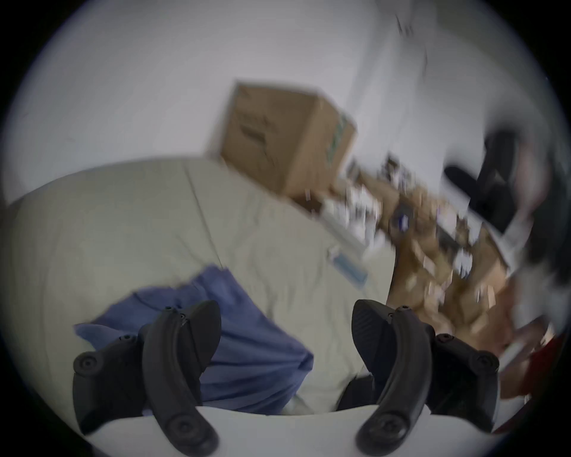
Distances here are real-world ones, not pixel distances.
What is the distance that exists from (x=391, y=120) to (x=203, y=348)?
129.02 inches

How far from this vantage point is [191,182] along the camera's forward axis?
605 millimetres

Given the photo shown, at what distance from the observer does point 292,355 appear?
264 millimetres

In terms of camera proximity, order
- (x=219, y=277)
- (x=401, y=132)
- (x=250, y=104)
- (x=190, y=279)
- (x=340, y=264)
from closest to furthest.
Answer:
(x=190, y=279) < (x=219, y=277) < (x=340, y=264) < (x=250, y=104) < (x=401, y=132)

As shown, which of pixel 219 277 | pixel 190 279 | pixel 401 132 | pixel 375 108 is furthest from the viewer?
pixel 401 132

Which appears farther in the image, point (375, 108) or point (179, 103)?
point (375, 108)

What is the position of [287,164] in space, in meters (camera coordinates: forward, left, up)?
(0.724, -0.007, 0.293)

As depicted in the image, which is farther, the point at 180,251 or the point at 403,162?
the point at 403,162

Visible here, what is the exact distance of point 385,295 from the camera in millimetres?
524

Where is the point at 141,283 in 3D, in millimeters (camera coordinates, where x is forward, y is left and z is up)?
(240, 283, -107)

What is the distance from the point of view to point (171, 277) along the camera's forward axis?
28.7 centimetres

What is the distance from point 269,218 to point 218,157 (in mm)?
680

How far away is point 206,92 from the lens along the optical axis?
0.670 metres

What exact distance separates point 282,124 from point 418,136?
292.5 cm

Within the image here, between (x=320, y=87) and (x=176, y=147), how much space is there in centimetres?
134.3

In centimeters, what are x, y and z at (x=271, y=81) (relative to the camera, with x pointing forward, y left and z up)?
(87.5, 10.2, 102.5)

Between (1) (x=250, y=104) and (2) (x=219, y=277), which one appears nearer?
(2) (x=219, y=277)

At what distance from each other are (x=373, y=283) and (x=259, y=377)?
0.500 meters

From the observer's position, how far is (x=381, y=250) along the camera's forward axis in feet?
2.628

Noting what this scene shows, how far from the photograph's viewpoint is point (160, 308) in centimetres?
22.7

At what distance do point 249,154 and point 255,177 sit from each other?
0.453ft

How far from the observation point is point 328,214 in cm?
75.8

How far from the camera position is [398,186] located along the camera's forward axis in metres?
2.084
